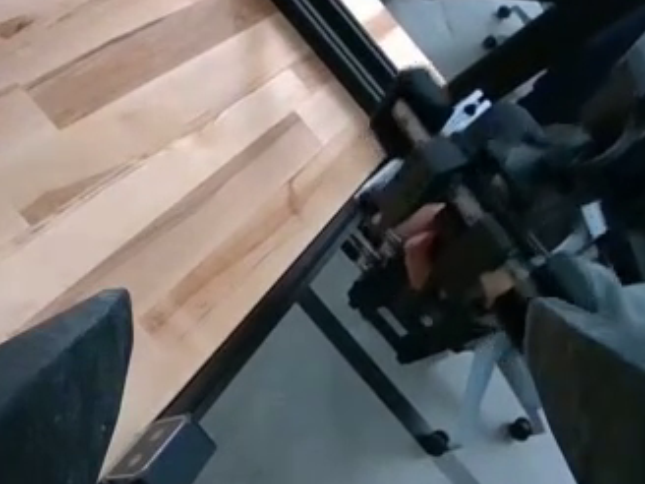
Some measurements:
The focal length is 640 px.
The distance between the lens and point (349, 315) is 180.3 centimetres.
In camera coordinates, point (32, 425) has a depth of 7.1 centimetres.
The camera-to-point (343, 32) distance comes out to 68.8 centimetres.
